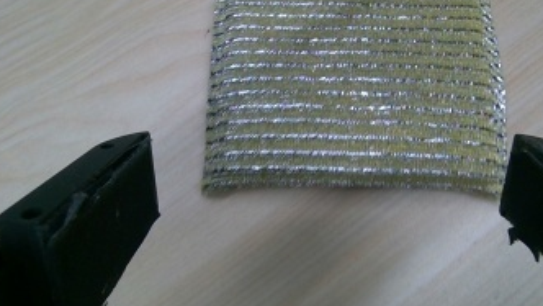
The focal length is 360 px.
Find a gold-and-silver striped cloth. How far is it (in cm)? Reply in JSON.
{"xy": [357, 102], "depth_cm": 15.6}
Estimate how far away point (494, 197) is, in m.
0.152
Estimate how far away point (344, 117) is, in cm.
15.4
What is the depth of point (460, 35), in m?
0.167
